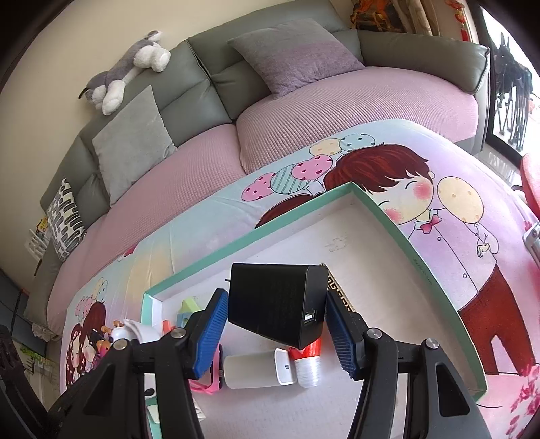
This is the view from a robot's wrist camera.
point <346, 198> observed depth: 20.9 cm
point <112, 238> z distance from camera: 50.0 cm
measured distance point <371, 248> to point <112, 238>: 67.0 cm
point <346, 198> → point <194, 154> length: 53.0 cm
point <371, 248> z distance from camera: 18.0 cm
point <204, 118> or point <194, 154> in front: Point <194, 154>
point <170, 134> range from camera: 72.3 cm
